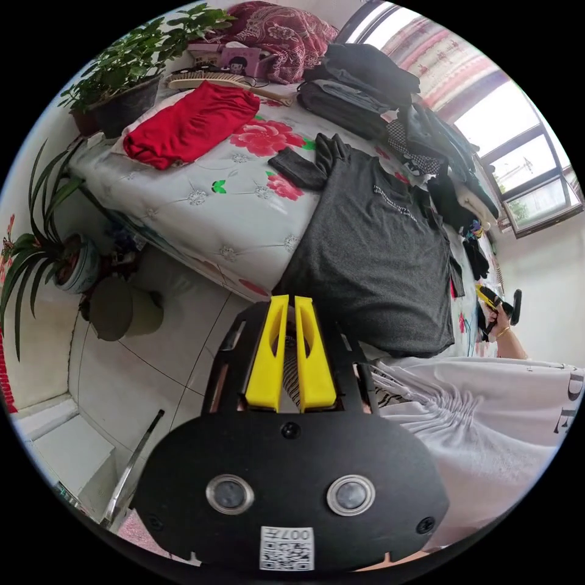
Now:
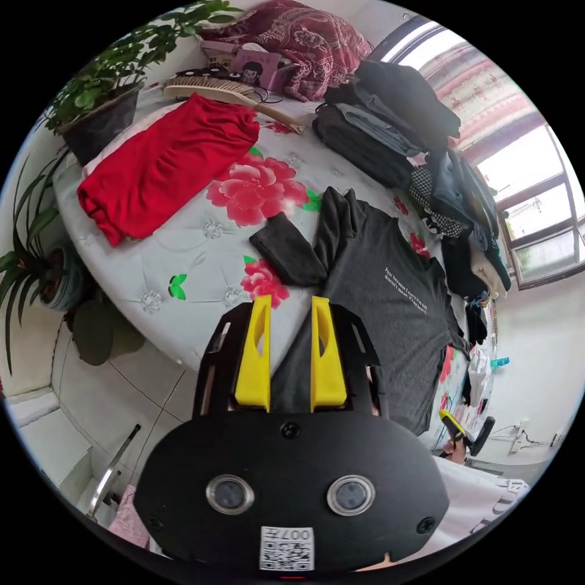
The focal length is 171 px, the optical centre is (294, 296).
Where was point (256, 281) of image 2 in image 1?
[277, 184]
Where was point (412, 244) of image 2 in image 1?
[396, 178]
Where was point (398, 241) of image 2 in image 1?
[382, 172]
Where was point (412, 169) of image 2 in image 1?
[386, 123]
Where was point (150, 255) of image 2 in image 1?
[193, 173]
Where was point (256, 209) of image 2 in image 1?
[269, 148]
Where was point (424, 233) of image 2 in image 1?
[408, 175]
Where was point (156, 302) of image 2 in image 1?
[201, 197]
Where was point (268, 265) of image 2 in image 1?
[284, 177]
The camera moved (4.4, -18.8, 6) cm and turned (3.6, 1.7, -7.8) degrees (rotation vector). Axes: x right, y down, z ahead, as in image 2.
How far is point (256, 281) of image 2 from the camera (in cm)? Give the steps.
Match in image 1: (277, 184)
Lens distortion: too large to triangulate
Depth: about 25.6 cm
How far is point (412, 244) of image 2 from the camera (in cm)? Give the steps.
Match in image 1: (396, 178)
Lens distortion: too large to triangulate
Depth: about 46.2 cm
